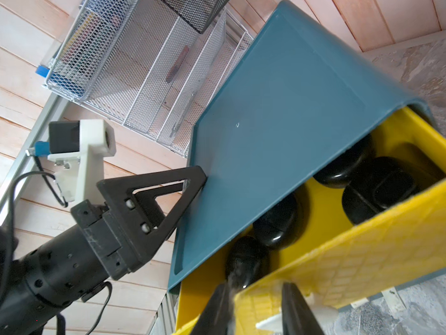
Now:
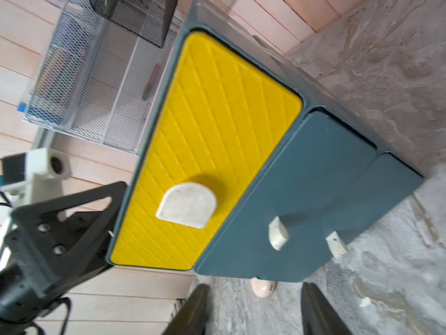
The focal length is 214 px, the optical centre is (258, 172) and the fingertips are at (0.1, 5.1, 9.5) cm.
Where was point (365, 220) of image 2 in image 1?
[422, 275]
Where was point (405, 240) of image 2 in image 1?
out of view
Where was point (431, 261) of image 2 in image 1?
out of view
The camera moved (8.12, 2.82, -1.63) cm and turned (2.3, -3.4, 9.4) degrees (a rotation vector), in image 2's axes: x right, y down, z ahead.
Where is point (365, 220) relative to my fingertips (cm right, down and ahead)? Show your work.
In image 1: (422, 275)
Lens distortion: small
With the camera's turn undone = (422, 275) rotated by (-2.3, 3.4, -9.4) degrees = (463, 260)
Parallax in x = 463 - 365 = 98 px
Pixels from centre = 463 - 258 = 205 px
Depth = (focal length * move right - pixels from centre * move ahead) / parallax = (214 * 8.12 - 205 * (-1.63)) / 98 = (1737.68 - (-334.15)) / 98 = 2071.83 / 98 = 21.1 cm
Right of the camera ~ 10.6 cm
Down from the camera ~ 4.4 cm
From the fingertips = (right, down, depth) - fingertips = (10.6, 4.4, 21.1) - (0.1, 5.1, 9.5) = (10.5, -0.7, 11.6) cm
Is that point where the fingertips would close? no
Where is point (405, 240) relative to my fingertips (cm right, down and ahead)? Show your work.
In image 1: out of view, so can't triangulate
Depth by eye ~ 19.9 cm
Right of the camera ~ 13.8 cm
Down from the camera ~ 6.0 cm
From the fingertips = (right, down, depth) - fingertips = (13.8, 6.0, 19.9) - (0.1, 5.1, 9.5) = (13.7, 0.9, 10.4) cm
Is that point where the fingertips would close? no
